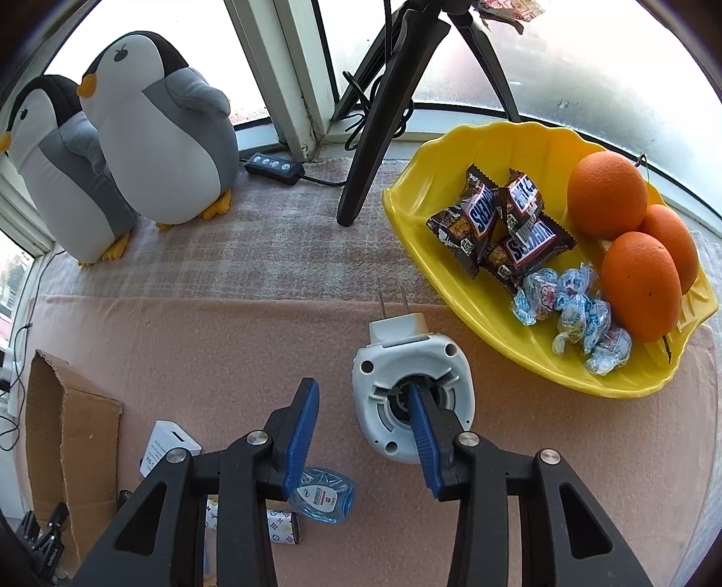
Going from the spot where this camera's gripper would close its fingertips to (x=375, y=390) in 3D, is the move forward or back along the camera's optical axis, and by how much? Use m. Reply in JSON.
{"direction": "back", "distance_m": 0.019}

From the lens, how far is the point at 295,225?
0.212 metres

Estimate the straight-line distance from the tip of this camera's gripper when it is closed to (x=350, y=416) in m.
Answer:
0.034

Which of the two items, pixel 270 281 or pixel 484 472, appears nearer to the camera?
pixel 484 472

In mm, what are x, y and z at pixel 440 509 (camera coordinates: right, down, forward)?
(44, 111, 127)

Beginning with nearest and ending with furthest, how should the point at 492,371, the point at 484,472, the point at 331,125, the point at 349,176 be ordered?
the point at 484,472, the point at 492,371, the point at 349,176, the point at 331,125

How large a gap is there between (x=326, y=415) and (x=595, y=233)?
231mm

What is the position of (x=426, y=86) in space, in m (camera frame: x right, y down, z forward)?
(0.063, -0.224, 0.201)

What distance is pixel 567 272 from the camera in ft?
0.488

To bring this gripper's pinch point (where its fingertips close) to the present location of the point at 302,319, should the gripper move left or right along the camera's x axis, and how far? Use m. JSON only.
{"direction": "left", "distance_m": 0.040}

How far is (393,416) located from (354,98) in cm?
24.1

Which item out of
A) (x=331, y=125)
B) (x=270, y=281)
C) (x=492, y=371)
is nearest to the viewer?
(x=492, y=371)

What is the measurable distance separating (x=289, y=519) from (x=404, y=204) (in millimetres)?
188

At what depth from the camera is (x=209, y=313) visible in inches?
7.49

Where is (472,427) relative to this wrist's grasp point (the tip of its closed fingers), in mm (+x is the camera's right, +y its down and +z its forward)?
(62, 28, 12)

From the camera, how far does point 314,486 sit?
126mm

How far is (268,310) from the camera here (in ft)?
0.604

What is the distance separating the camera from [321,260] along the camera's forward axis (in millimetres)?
196

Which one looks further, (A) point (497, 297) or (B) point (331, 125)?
(B) point (331, 125)

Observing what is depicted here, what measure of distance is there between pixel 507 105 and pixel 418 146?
97 mm

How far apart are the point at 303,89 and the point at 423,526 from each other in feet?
1.096

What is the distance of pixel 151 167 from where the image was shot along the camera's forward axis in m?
0.159

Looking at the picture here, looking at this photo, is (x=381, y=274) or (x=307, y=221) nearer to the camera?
(x=381, y=274)

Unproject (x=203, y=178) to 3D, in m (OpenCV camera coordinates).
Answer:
(-0.137, -0.116, 0.190)

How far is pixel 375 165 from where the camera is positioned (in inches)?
6.48

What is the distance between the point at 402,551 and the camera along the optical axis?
119mm

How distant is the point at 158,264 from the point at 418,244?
249 mm
